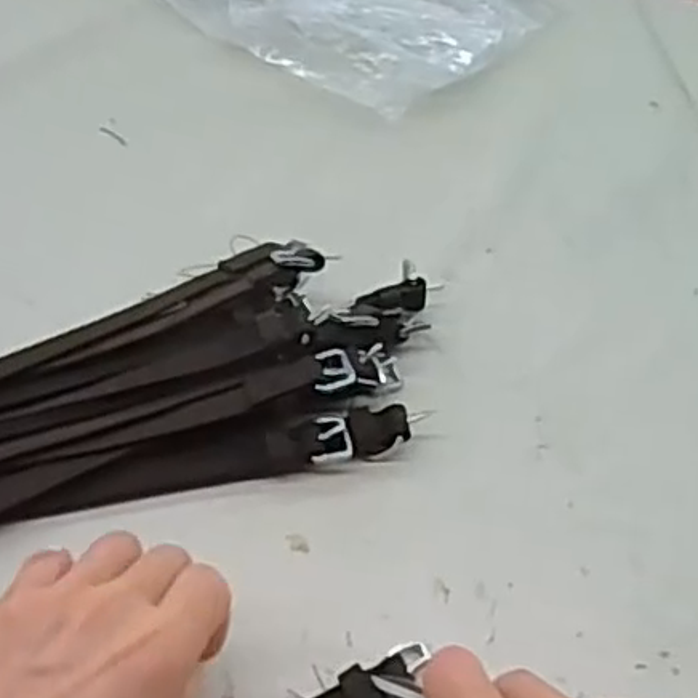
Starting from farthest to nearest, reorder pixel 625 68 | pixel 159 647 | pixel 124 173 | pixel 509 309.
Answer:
pixel 625 68
pixel 124 173
pixel 509 309
pixel 159 647

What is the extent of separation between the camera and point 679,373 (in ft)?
1.516

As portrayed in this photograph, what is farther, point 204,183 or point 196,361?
point 204,183

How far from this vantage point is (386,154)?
54.0 centimetres

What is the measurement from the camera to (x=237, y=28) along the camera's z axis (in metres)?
0.614

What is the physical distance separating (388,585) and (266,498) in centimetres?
6.4

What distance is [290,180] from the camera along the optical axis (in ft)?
1.746

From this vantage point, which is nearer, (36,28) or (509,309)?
(509,309)

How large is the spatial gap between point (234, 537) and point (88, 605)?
3.97 inches

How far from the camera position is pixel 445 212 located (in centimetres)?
52.4

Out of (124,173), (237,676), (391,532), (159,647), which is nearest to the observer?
(159,647)

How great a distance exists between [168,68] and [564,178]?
10.08 inches

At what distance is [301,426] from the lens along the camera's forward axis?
41.5cm

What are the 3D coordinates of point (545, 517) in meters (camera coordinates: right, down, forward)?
(0.083, 0.071, 0.412)

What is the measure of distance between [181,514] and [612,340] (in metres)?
0.225

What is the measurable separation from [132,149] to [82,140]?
3.1cm

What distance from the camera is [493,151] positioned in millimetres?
553

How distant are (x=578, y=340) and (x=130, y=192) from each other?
0.835ft

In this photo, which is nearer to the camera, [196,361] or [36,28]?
[196,361]

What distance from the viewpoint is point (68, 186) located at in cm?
52.8

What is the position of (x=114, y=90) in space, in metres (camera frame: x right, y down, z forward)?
(-0.146, -0.161, 0.585)

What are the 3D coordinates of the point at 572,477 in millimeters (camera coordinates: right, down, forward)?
(97, 56, 425)

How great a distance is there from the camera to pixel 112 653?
28.8cm
